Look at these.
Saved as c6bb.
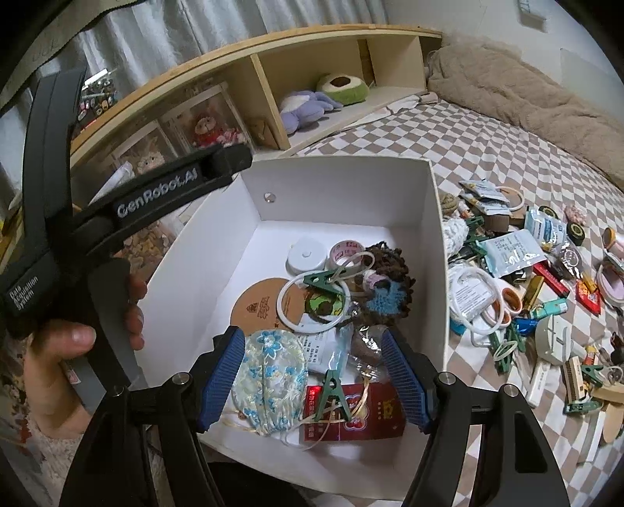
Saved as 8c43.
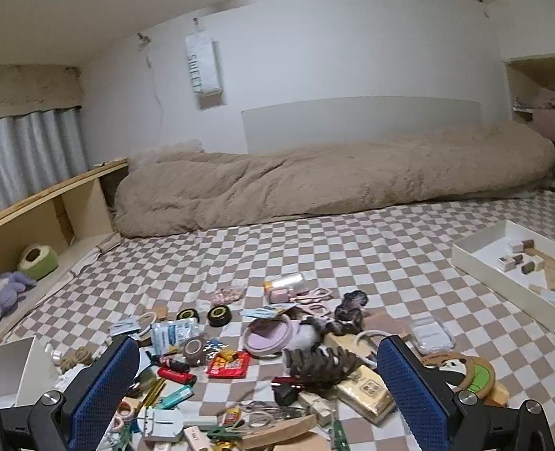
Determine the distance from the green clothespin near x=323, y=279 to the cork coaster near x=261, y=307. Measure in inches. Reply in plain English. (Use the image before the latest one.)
A string stretched from the green clothespin near x=323, y=279 to the cork coaster near x=261, y=307 would measure 3.2 inches.
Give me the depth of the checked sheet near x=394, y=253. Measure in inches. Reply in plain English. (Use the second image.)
In camera coordinates, the checked sheet near x=394, y=253 has a depth of 25.5 inches.
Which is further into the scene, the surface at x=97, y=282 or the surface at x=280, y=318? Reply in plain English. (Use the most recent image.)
Between the surface at x=280, y=318 and the surface at x=97, y=282, the one that lies farther from the camera is the surface at x=97, y=282.
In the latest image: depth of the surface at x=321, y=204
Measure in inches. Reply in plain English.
The z-distance from the camera to the surface at x=321, y=204 is 37.1 inches.
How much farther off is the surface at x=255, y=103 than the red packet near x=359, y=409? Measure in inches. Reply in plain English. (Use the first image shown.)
The camera's distance to the surface at x=255, y=103 is greater than its distance to the red packet near x=359, y=409 by 9.8 inches.
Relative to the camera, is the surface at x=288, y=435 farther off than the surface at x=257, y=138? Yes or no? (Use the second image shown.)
No
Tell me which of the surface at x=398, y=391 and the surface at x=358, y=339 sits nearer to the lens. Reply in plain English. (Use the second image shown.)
Between the surface at x=398, y=391 and the surface at x=358, y=339, the lens is nearest to the surface at x=398, y=391.
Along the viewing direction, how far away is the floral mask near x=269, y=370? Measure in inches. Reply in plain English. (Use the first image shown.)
The depth of the floral mask near x=269, y=370 is 8.2 inches.
